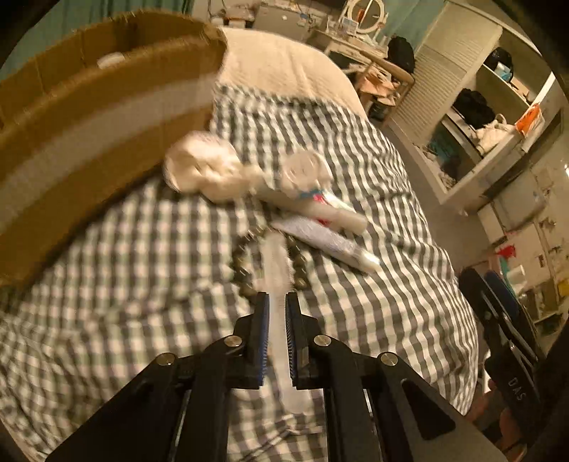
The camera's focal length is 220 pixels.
Would you say pixel column 373, row 84 is behind pixel column 306, row 75, depth-wise, from the camera's view? Write 1 for yes and 0 for no.
Answer:
1
Would you say pixel column 385, row 113 is behind pixel column 269, row 391, depth-wise, from the camera's view? Write 1 for yes and 0 for no.
Answer:
1
Would you say pixel column 379, row 258 is behind pixel column 323, row 411, depth-wise, from the camera's view? Write 1 for yes and 0 for no.
Answer:
1
Distance of pixel column 281, row 120 from the lens, in m?
Answer:
About 0.291 m
How far is it from pixel column 385, row 113 over to pixel column 306, row 75, in m?
Answer:
About 2.172 m
